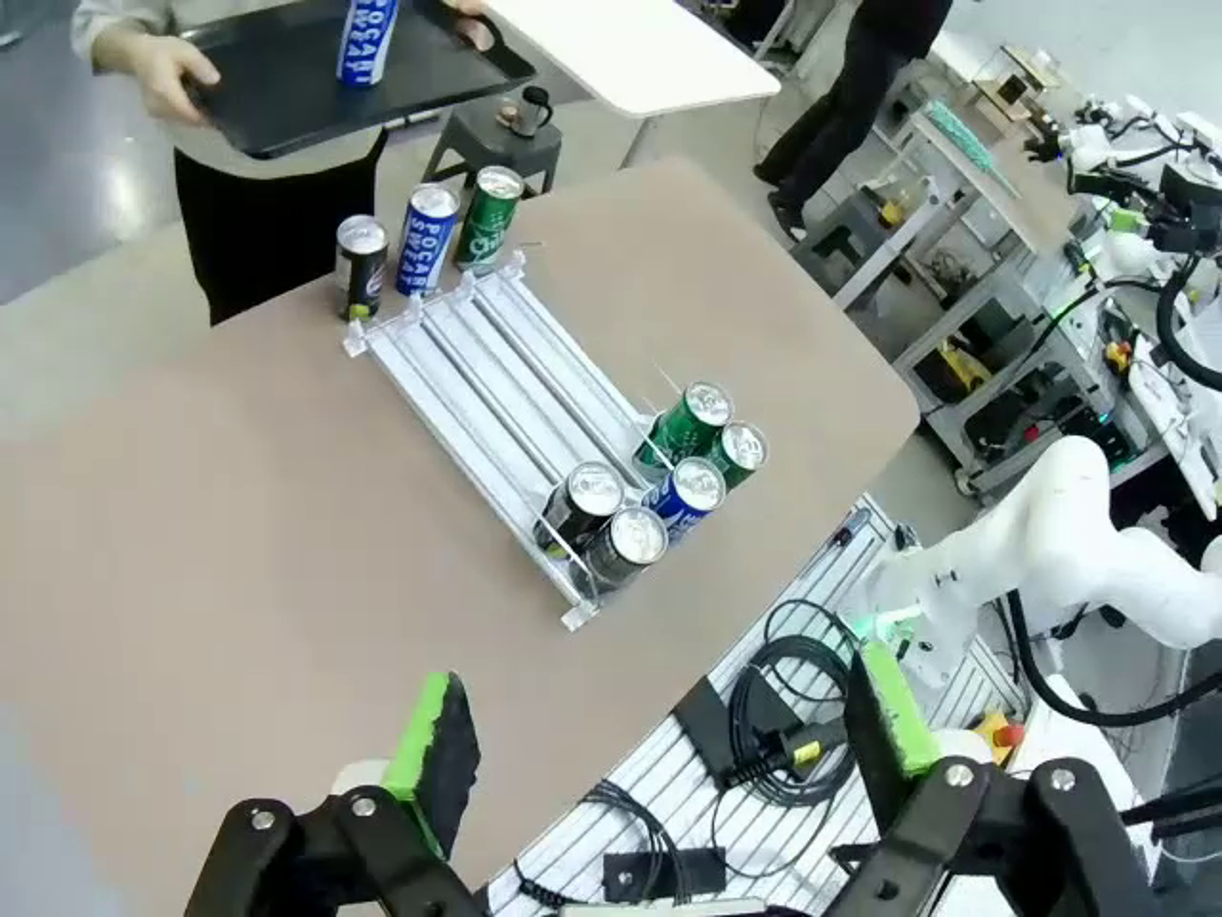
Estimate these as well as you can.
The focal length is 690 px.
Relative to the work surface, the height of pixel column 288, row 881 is 50.0 cm.
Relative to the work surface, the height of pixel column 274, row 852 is 50.1 cm.
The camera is 61.5 cm above the work surface.
